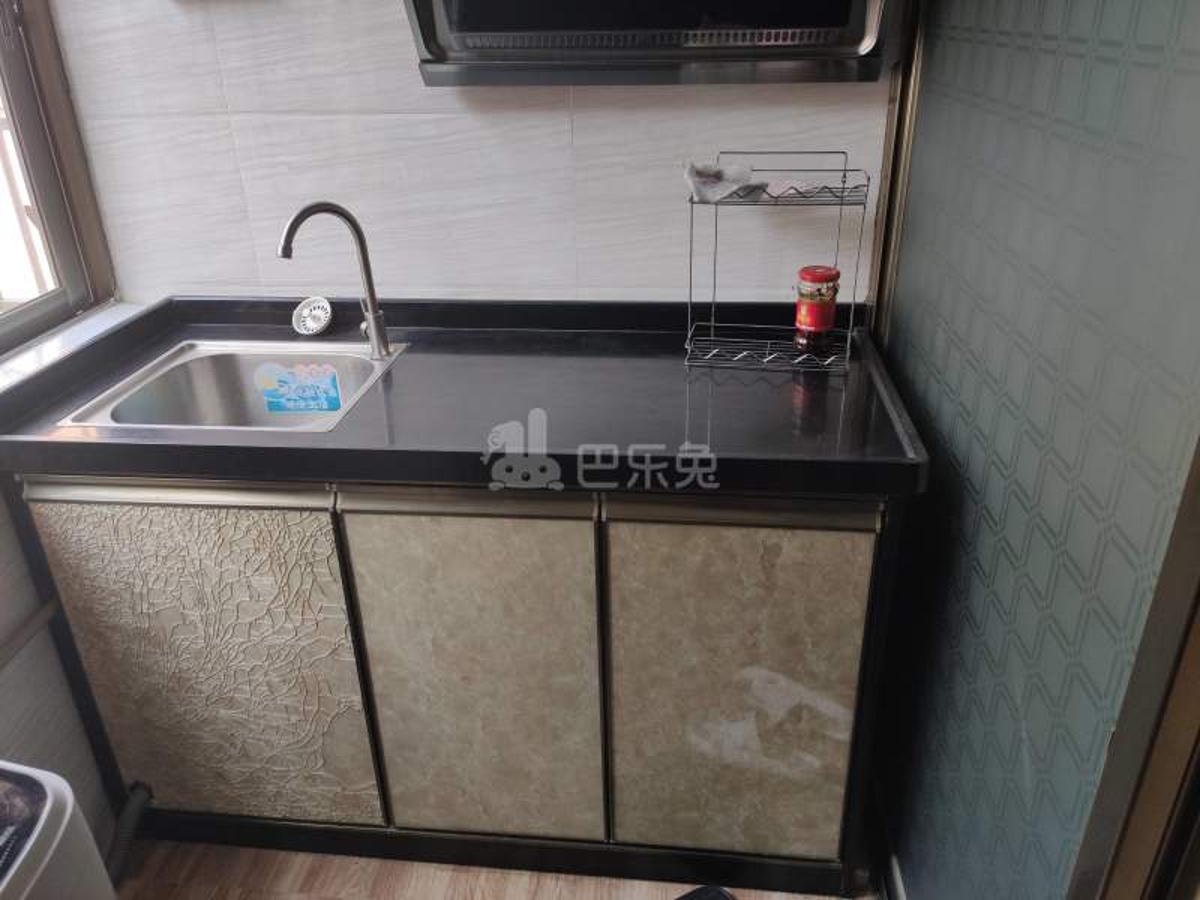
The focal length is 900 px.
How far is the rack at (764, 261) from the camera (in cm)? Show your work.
Opposite edges: (778, 150), (778, 369)
Actual size ≈ 35.0 cm
Apparent size = 369 − 150 = 219 px
Depth = focal length × actual size / apparent size = 900 × 35.0 / 219 = 143.8 cm
